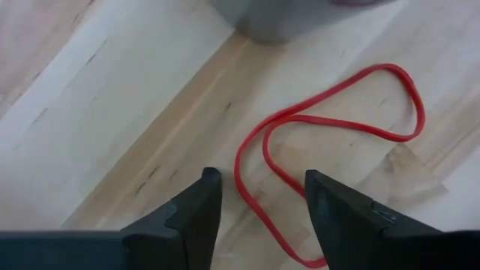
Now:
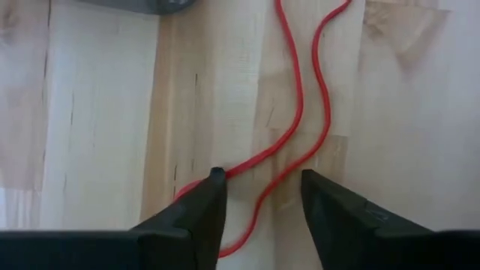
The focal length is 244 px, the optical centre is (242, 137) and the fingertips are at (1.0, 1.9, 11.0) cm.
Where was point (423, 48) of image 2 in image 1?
[412, 203]
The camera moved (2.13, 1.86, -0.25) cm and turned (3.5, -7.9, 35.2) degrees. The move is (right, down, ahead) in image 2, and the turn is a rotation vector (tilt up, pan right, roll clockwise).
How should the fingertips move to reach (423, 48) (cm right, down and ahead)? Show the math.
In image 1: (412, 203)
Lens distortion: small
With the camera's turn undone = (412, 203) rotated by (-3.5, 7.9, -35.2) degrees = (480, 91)
Disparity in x = 480 − 423 = 57 px
Pixels from centre = 480 − 242 = 238 px
Depth = (focal length × move right − pixels from centre × move ahead) / disparity = (244 × 2.13 − 238 × (-0.25)) / 57 = (519.72 − (-59.5)) / 57 = 579.22 / 57 = 10.2 cm
Right of the camera ≈ 7.7 cm
Down from the camera ≈ -3.8 cm
Offset = (right, down, depth) − fingertips = (7.7, -3.8, 10.2) − (1.0, 1.9, 11.0) = (6.7, -5.7, -0.8) cm
Between the fingers? no
